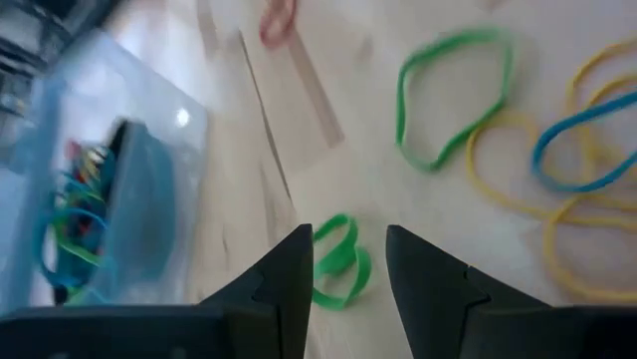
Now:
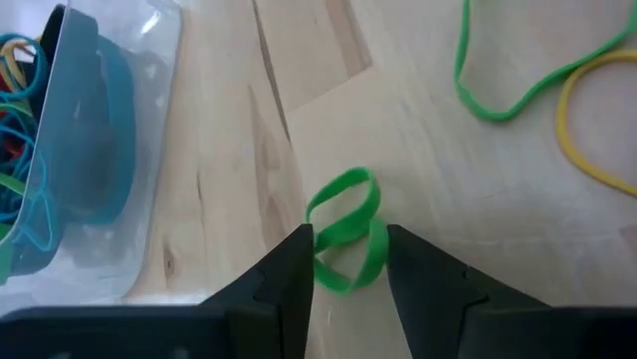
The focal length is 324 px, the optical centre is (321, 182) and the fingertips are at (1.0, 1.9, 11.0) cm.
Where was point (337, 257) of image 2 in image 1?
[332, 283]
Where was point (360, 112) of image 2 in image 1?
[339, 172]
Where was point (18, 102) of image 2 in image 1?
[93, 191]
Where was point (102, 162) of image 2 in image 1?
[151, 230]
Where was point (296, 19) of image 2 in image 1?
[290, 110]
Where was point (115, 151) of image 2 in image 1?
[161, 220]
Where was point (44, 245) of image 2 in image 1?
[106, 299]
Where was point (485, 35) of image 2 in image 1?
[416, 109]
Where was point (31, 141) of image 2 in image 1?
[100, 219]
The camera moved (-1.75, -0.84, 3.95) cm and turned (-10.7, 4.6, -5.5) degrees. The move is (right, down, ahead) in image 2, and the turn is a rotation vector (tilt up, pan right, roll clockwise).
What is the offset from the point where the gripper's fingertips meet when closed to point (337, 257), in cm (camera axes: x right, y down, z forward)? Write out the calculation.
Same point in image 1: (332, 283)
Lens distortion: small
Corrected for the turn = (332, 283) rotated by (10.7, -4.6, 5.5) degrees = (299, 219)
Shift in x = 299 - 337 = -38 px
Pixels from centre = 299 - 321 = -22 px
Depth = (focal length * move right - pixels from centre * move ahead) / shift = (324 * (-1.75) - (-22) * 3.95) / (-38) = (-567 - (-86.9)) / (-38) = -480.1 / (-38) = 12.6 cm
Right of the camera = (x - centre x) * depth / focal length = (337 - 321) * 12.6 / 324 = 0.6 cm
Down from the camera = (y - centre y) * depth / focal length = (257 - 182) * 12.6 / 324 = 2.9 cm
From the fingertips = (right, down, depth) - fingertips = (0.6, 2.9, 12.6) - (1.0, 1.9, 11.0) = (-0.4, 1.0, 1.6) cm
Between the fingers? maybe
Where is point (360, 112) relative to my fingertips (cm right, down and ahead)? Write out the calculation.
Same point in image 1: (339, 172)
Lens distortion: small
Corrected for the turn = (339, 172) rotated by (10.7, -4.6, 5.5) degrees = (317, 111)
Shift in x = 317 - 360 = -43 px
Pixels from centre = 317 - 321 = -4 px
Depth = (focal length * move right - pixels from centre * move ahead) / shift = (324 * (-1.75) - (-4) * 3.95) / (-43) = (-567 - (-15.8)) / (-43) = -551.2 / (-43) = 12.8 cm
Right of the camera = (x - centre x) * depth / focal length = (360 - 321) * 12.8 / 324 = 1.5 cm
Down from the camera = (y - centre y) * depth / focal length = (112 - 182) * 12.8 / 324 = -2.8 cm
From the fingertips = (right, down, depth) - fingertips = (1.5, -2.8, 12.8) - (1.0, 1.9, 11.0) = (0.5, -4.7, 1.8) cm
Between the fingers? no
